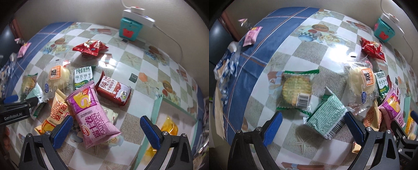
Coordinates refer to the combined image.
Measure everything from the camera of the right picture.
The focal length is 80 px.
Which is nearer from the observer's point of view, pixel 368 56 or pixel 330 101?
pixel 330 101

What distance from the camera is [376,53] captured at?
13.3 cm

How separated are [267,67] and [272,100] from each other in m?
0.078

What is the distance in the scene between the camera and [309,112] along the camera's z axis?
0.136m

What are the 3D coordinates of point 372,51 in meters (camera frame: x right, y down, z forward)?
(0.141, -0.089, 0.134)

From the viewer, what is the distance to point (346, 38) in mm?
181

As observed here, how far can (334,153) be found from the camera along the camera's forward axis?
0.389 ft

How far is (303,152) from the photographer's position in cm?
11.9

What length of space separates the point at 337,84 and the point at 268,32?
0.921ft

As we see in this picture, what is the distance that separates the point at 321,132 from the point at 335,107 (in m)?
0.044

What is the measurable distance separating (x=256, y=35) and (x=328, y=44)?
23.8cm

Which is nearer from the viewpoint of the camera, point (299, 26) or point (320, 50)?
point (320, 50)

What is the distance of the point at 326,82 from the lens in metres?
0.151

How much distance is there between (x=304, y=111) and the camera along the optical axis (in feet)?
0.427

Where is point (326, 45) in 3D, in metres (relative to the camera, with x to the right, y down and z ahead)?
(0.033, -0.107, 0.171)

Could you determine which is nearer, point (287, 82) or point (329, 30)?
point (287, 82)

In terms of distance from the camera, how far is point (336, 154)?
117 mm
